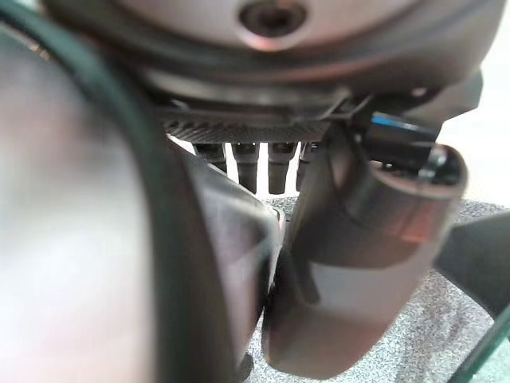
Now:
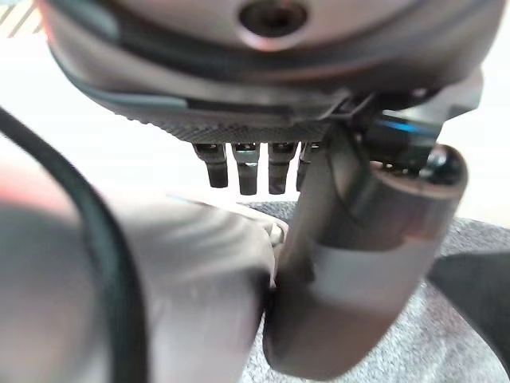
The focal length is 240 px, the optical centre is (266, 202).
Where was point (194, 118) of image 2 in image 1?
on the gripper
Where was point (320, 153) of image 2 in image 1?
on the gripper
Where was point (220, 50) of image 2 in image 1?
on the gripper
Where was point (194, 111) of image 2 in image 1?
on the gripper
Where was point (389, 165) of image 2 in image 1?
on the gripper
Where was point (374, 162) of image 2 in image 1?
on the gripper
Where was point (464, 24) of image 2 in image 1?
on the gripper
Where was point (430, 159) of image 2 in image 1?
on the gripper
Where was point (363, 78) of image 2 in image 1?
on the gripper
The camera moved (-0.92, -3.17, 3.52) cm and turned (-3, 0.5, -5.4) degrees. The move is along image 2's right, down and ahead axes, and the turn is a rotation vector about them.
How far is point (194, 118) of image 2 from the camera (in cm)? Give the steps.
Match in image 1: it moves with the camera, so can't triangulate
Estimated depth ≈ 6.7 cm
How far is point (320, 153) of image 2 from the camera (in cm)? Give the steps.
Match in image 1: it moves with the camera, so can't triangulate
Estimated depth ≈ 7.1 cm
